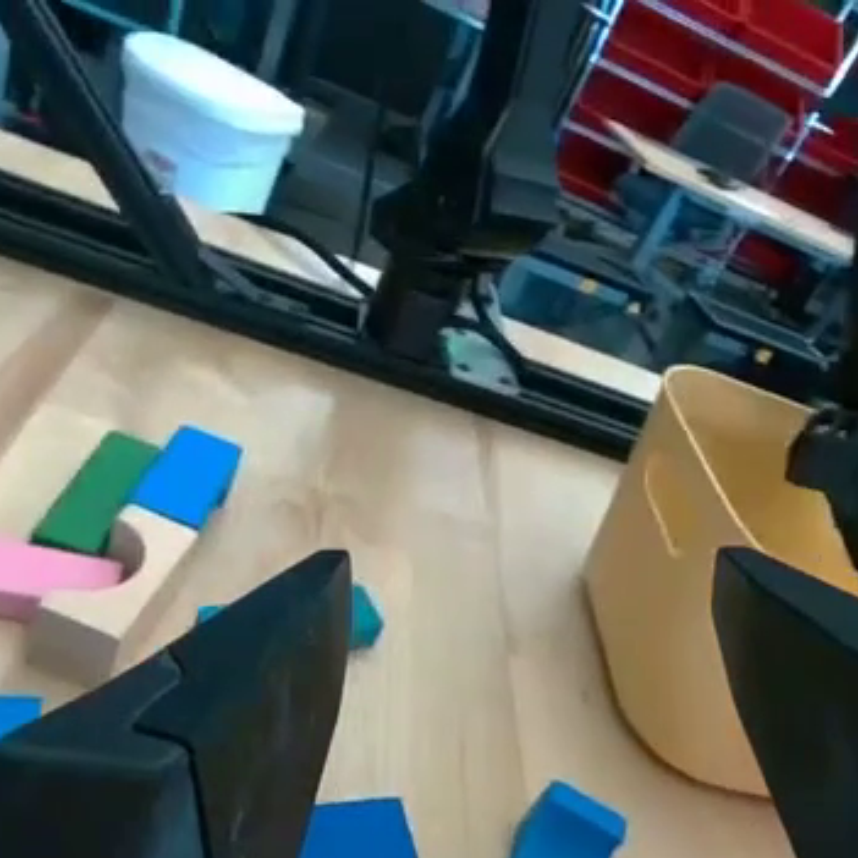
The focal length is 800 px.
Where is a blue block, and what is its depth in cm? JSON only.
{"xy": [189, 477], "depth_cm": 33.0}
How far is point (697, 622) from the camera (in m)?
0.31
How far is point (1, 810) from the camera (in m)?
0.04
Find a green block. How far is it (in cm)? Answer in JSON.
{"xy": [86, 509], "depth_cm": 31.1}
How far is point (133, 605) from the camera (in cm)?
26.7
